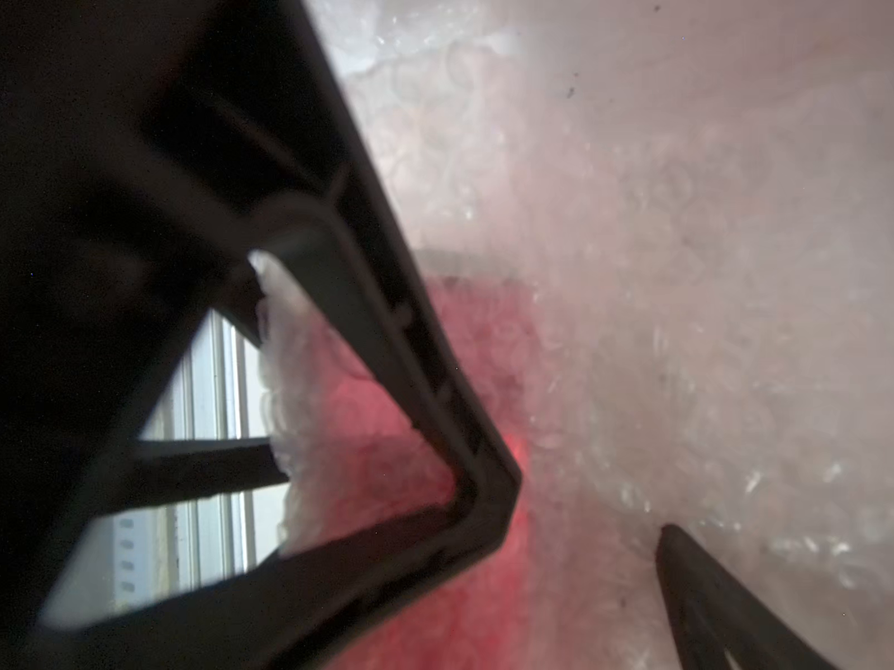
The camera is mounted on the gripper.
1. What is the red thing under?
Clear bubble wrap
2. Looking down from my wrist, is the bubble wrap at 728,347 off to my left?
no
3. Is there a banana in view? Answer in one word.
No
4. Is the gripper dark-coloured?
Yes, the gripper is black.
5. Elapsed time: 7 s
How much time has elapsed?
7 seconds have elapsed.
